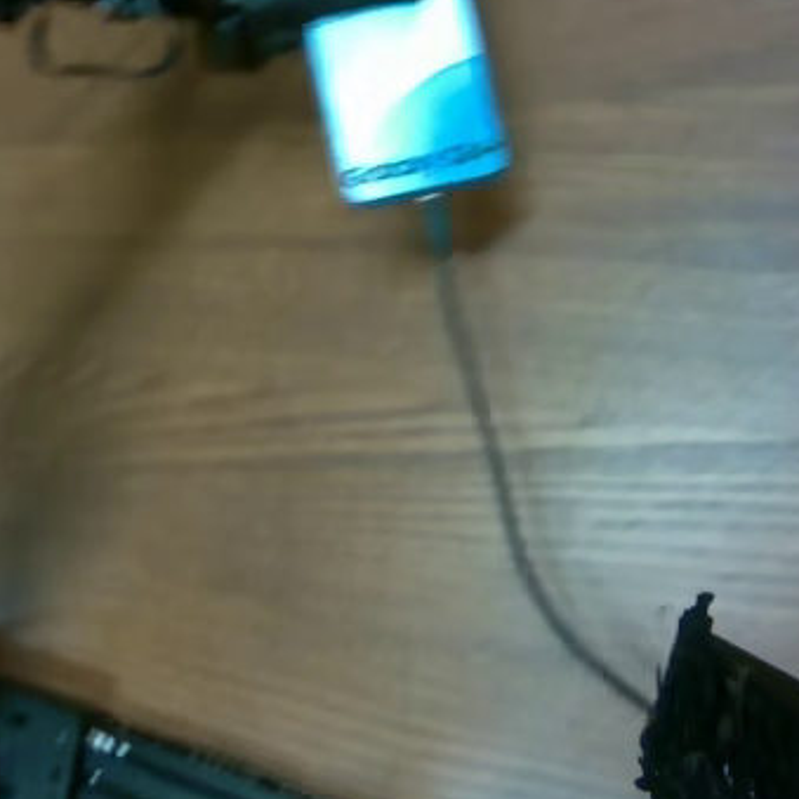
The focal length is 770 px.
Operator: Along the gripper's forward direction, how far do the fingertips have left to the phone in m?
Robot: roughly 0.299 m
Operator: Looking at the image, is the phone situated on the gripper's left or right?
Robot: right
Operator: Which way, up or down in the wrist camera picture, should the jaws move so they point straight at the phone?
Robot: up
